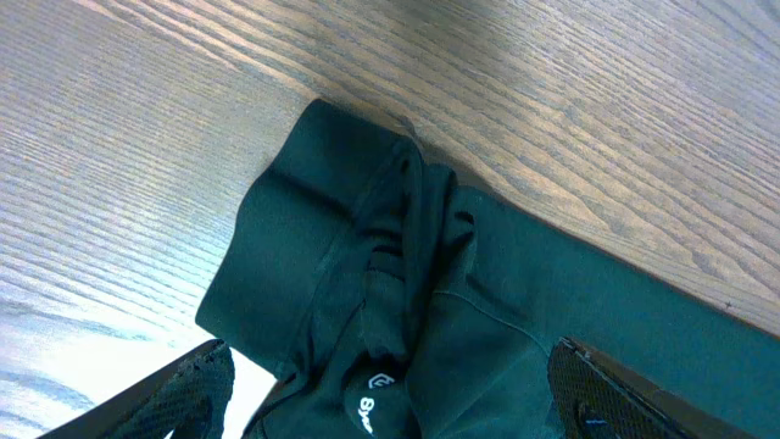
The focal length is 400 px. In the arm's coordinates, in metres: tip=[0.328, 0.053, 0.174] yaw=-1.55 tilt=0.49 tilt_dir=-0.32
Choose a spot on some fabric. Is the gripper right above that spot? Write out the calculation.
Fabric: pixel (391, 276)
Where the gripper would land: (345, 272)
Gap right in the image: about 0.029 m
Gap up in the image: about -0.002 m
Image right, in the arm's axes = (cos(yaw), sin(yaw)) = (cos(-1.55), sin(-1.55)) = (0.021, -1.000)
Image up, in the arm's axes = (-sin(yaw), cos(yaw)) = (1.000, 0.021)
Move = gap right * image right + gap up * image up = 0.029 * (0.021, -1.000) + (-0.002) * (1.000, 0.021) = (-0.001, -0.029) m
Goal = tip + move = (0.328, 0.053) + (-0.001, -0.029) = (0.327, 0.024) m
Length of the move = sqrt((-0.001)^2 + (-0.029)^2) = 0.029 m
Lined up (within 0.02 m)? 0.029 >= 0.02, so no
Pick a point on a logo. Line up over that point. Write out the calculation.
Logo: pixel (380, 379)
Where the gripper would land: (345, 272)
Gap right in the image: about 0.023 m
Gap up in the image: about -0.070 m
Image right, in the arm's axes = (cos(yaw), sin(yaw)) = (cos(-1.55), sin(-1.55)) = (0.021, -1.000)
Image up, in the arm's axes = (-sin(yaw), cos(yaw)) = (1.000, 0.021)
Move = gap right * image right + gap up * image up = 0.023 * (0.021, -1.000) + (-0.070) * (1.000, 0.021) = (-0.070, -0.024) m
Goal = tip + move = (0.328, 0.053) + (-0.070, -0.024) = (0.258, 0.029) m
Length of the move = sqrt((-0.070)^2 + (-0.024)^2) = 0.074 m
Lined up to begin with (within 0.02 m)? 0.074 >= 0.02, so no
